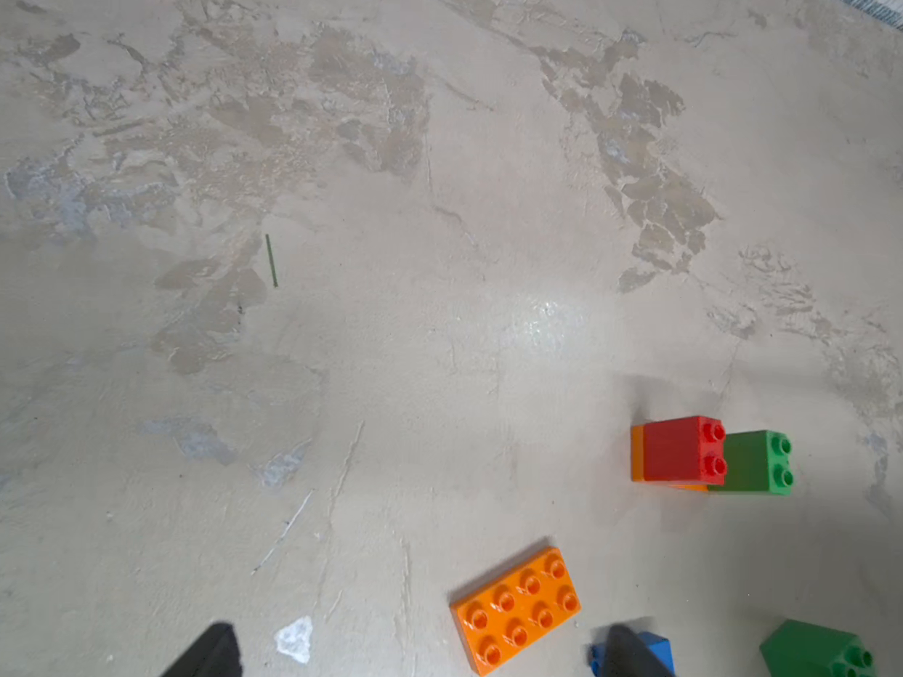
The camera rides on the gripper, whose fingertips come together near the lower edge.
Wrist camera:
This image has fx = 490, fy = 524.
Looking down the gripper's axis, the fingertips are behind the orange brick seen at (507, 616) by 10 cm.
Taken left-right from the claw, the narrow green brick seen at (759, 450) is located 18 cm to the right.
In the gripper's forward direction, the gap from the tips to the narrow green brick seen at (759, 450) measures 15 cm.
In this image, the orange brick seen at (507, 616) sits on the gripper's right.
